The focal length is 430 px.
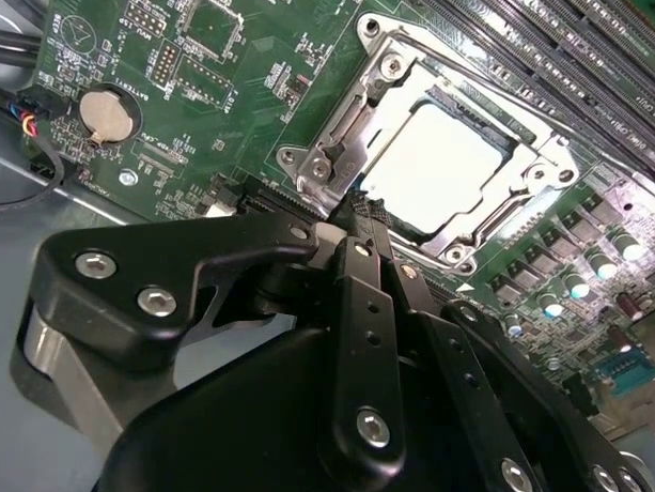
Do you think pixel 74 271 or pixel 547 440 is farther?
pixel 547 440

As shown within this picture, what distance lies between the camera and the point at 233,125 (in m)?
0.16

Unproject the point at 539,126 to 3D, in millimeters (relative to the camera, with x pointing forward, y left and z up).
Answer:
(153, -77, 43)

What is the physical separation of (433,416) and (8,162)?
0.19 m

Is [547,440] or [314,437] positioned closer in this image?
[314,437]

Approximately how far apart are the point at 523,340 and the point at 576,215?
0.08m

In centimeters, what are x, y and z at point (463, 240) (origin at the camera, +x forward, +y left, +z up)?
(18.1, -5.8, 0.3)

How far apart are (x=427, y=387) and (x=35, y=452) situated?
29.1cm

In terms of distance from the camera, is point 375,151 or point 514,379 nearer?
point 514,379

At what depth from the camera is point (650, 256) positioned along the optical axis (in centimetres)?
18.2

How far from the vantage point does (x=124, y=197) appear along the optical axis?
185mm

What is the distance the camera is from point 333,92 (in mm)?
153

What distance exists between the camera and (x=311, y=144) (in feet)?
0.54

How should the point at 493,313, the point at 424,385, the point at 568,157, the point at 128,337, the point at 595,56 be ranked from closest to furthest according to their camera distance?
the point at 128,337 → the point at 424,385 → the point at 595,56 → the point at 568,157 → the point at 493,313

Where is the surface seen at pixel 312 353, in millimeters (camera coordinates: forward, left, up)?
(82, 3, -21)

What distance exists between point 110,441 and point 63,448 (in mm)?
257

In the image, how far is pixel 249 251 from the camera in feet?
0.31

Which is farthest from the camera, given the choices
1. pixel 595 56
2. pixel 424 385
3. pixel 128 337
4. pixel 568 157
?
pixel 568 157

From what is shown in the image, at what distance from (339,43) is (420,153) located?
4.8 centimetres

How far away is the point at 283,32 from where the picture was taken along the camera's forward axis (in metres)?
0.14

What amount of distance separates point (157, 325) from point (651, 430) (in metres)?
0.24

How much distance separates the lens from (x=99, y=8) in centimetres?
14.3

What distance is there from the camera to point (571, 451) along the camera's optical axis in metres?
0.08
